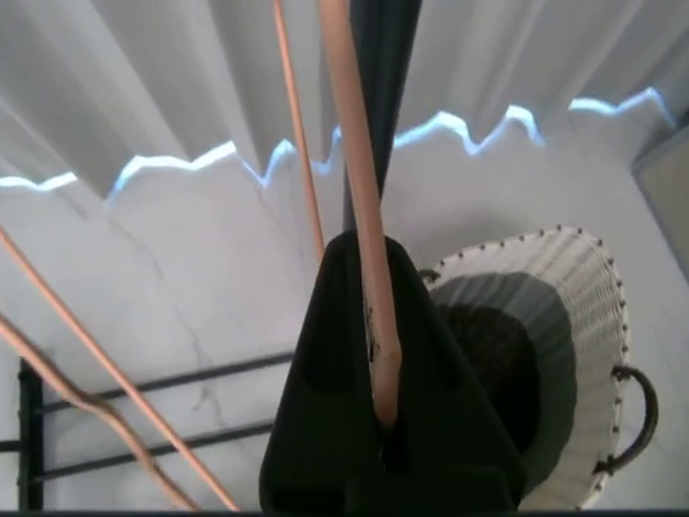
[INFO] camera range to the spot at (217, 50): 85.5 centimeters
[INFO] the spot at (627, 40) depth estimate: 105.9 centimeters
[INFO] the spot at (434, 117) depth estimate: 125.9 centimeters
[INFO] distance camera to the spot at (286, 180): 124.7 centimeters
[INFO] farther from camera (the spot at (633, 319) vs the spot at (12, 478)): the spot at (633, 319)
[INFO] line length the spot at (12, 478) to the spot at (627, 40): 168.7 centimeters
[INFO] real distance the spot at (633, 319) to the spot at (217, 50): 112.0 centimeters
[INFO] depth of the spot at (127, 401): 103.6 centimeters
